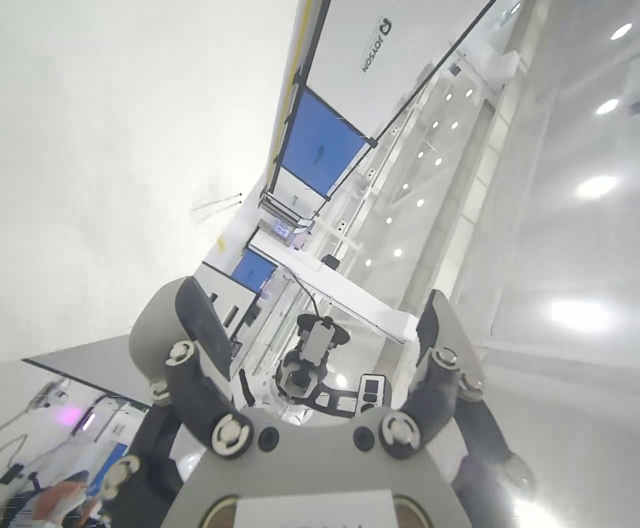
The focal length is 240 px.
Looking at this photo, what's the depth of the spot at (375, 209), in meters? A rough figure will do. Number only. 5.34
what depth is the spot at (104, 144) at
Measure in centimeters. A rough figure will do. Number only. 19
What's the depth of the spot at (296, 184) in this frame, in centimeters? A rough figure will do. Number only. 344
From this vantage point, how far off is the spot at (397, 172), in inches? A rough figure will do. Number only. 208
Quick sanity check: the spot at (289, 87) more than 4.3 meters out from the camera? no
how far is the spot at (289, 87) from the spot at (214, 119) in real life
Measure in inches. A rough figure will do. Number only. 94
